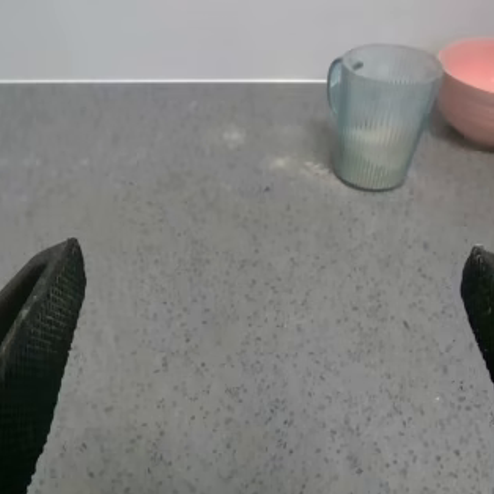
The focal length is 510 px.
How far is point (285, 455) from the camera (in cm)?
29.5
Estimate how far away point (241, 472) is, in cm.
28.8
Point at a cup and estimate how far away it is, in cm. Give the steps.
Pixel: (386, 139)
Edge pixels: (351, 184), (393, 46)
Apparent span = √((393 − 351)² + (184 − 46)²) = 144 px
True span ≈ 13.3 cm
Distance from the camera = focal length × true span ÷ apparent span = 510 × 13.3 ÷ 144 = 47.1 cm
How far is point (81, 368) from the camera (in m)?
0.34
